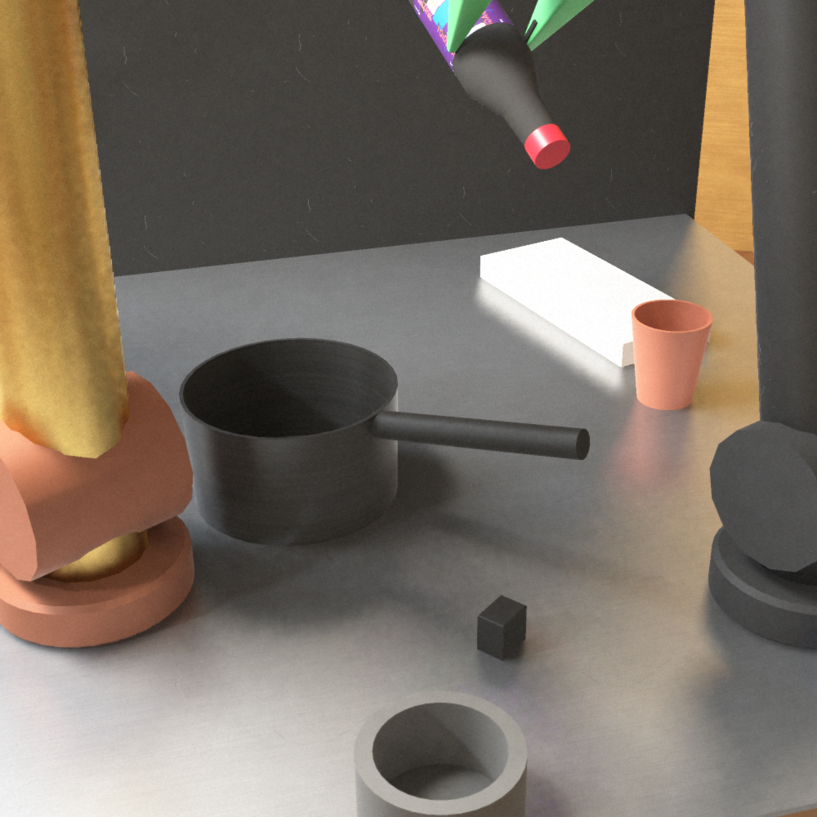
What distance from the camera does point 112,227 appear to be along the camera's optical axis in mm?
1411

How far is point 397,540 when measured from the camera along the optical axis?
3.189 feet

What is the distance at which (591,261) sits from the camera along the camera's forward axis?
4.539ft

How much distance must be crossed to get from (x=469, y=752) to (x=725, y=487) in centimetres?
25.5

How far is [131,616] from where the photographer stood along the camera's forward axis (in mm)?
865

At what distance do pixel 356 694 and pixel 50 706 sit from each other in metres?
0.196

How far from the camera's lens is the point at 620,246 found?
1.492 m

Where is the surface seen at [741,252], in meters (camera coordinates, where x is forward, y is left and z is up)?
(3.265, -0.853, 0.399)

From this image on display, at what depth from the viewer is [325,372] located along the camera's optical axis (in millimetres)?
1076

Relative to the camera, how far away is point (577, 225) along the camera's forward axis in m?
1.553

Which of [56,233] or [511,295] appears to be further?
[511,295]

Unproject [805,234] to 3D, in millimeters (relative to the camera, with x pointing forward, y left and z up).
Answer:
(768, -239, 105)

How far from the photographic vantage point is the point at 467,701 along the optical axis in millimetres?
743

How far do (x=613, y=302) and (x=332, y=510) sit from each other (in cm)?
45.9

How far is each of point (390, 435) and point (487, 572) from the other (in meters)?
0.124

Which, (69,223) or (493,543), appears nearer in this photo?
(69,223)

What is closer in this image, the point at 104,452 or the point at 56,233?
the point at 56,233

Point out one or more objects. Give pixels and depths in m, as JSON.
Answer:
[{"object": "bottle", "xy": [499, 76], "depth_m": 0.979}, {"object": "box", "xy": [573, 292], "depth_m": 1.311}]
